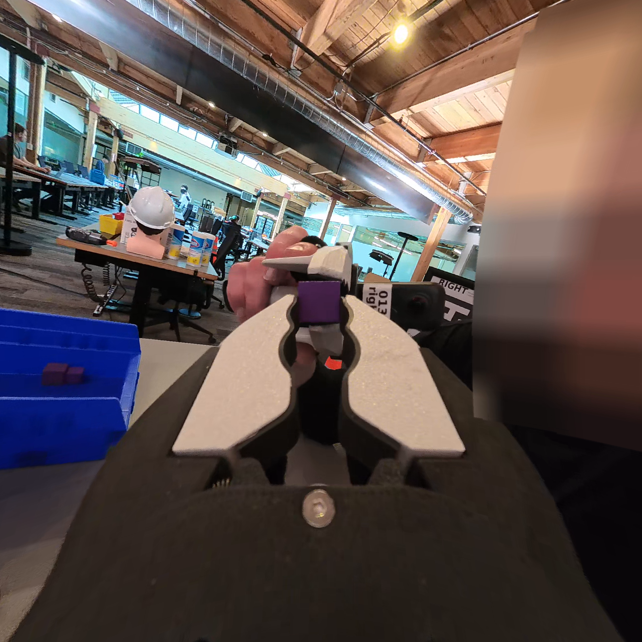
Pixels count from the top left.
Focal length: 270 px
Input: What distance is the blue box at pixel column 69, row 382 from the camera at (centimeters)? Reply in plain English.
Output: Measured from the camera, the blue box at pixel column 69, row 382 is 42.9 cm away.
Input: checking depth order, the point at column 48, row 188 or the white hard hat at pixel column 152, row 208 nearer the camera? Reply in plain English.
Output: Of the two, the point at column 48, row 188 and the white hard hat at pixel column 152, row 208, the one nearest the camera is the white hard hat at pixel column 152, row 208.
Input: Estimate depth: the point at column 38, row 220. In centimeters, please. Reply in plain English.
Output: The point at column 38, row 220 appears at a camera distance of 449.0 cm.
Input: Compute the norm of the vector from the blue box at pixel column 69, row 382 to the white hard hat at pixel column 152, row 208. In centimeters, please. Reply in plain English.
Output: The direct distance between the blue box at pixel column 69, row 382 and the white hard hat at pixel column 152, row 208 works out to 128.8 cm.
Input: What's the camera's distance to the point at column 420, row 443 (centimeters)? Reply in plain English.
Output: The point at column 420, row 443 sits 6.4 cm from the camera.
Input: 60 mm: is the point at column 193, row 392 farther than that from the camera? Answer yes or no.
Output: yes
